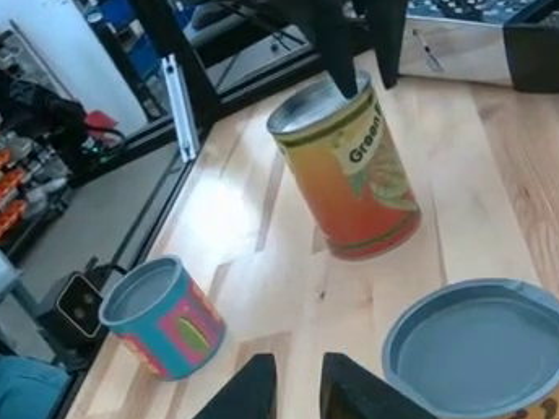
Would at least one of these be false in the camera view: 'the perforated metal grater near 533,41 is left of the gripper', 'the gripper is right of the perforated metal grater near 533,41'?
yes
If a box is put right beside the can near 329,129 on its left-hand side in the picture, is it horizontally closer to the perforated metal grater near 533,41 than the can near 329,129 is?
no
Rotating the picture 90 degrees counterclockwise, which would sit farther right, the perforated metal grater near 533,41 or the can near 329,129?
the can
